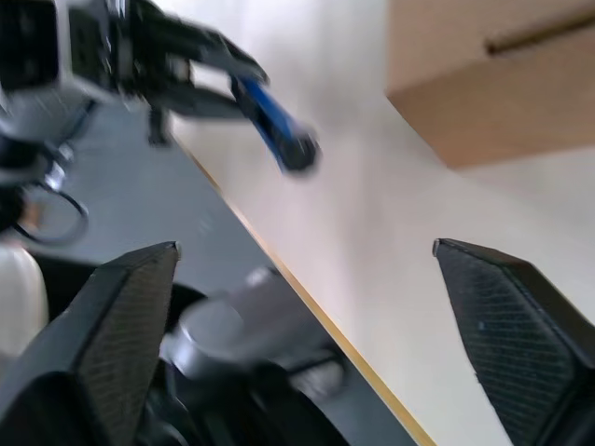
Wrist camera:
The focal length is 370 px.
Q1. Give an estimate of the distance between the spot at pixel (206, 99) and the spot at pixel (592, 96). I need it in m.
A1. About 0.154 metres.

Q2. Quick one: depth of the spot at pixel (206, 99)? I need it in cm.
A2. The spot at pixel (206, 99) sits about 18.4 centimetres away.

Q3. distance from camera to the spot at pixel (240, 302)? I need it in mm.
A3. 419 millimetres from the camera.

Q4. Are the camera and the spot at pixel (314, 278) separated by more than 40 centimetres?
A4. nope

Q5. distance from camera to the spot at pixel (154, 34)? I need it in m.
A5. The camera is 0.179 metres from the spot at pixel (154, 34).

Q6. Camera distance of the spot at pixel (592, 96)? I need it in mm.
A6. About 99 millimetres.

